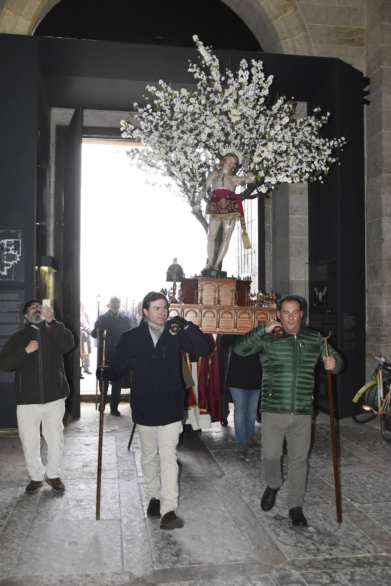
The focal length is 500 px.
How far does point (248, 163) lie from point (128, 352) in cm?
310

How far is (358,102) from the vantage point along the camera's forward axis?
8438 mm

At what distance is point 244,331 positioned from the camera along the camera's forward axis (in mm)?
5438

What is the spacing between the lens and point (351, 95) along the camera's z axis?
27.3 feet

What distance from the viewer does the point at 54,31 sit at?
30.2 feet

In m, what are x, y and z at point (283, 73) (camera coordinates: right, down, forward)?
(1.45, -3.62, 8.32)

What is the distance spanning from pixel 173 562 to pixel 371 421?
207 inches

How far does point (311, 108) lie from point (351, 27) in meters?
1.67

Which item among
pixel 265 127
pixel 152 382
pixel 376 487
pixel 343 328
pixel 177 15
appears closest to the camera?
pixel 152 382

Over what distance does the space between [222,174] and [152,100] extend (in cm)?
375

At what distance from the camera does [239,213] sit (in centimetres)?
589

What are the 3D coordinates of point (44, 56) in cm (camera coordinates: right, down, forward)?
(-226, -354, 755)

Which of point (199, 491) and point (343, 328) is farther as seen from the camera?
point (343, 328)

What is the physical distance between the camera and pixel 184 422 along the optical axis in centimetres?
650

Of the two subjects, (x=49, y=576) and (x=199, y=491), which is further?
(x=199, y=491)

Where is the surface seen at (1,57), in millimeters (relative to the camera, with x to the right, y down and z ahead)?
(-2773, -3367, 7211)

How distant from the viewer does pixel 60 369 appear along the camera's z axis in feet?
16.6

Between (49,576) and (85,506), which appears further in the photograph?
(85,506)

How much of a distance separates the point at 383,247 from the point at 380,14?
398 centimetres

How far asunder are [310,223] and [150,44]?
3983 mm

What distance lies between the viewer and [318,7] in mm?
9117

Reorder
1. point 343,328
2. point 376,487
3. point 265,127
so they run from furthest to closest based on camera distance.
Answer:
point 343,328 → point 265,127 → point 376,487

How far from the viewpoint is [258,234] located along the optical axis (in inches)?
407
